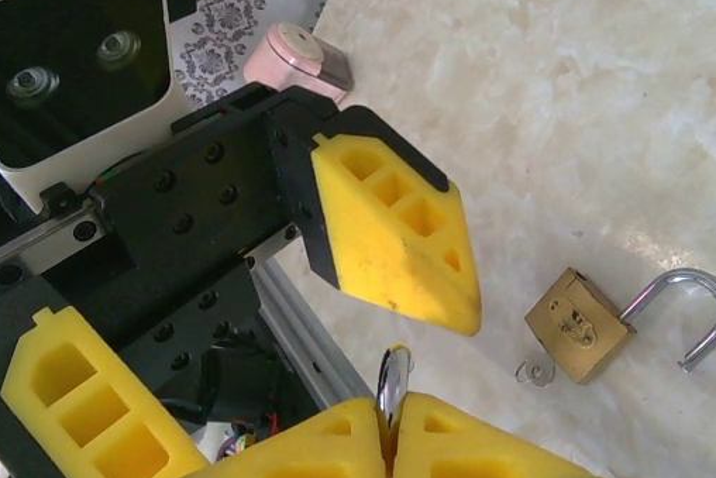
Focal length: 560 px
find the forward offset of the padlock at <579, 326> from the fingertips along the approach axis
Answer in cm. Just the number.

15.9

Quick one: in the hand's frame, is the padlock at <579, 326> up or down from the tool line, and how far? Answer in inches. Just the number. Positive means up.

-3.9

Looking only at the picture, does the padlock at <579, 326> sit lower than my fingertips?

no

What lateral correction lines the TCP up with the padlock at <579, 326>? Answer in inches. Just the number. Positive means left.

-4.0

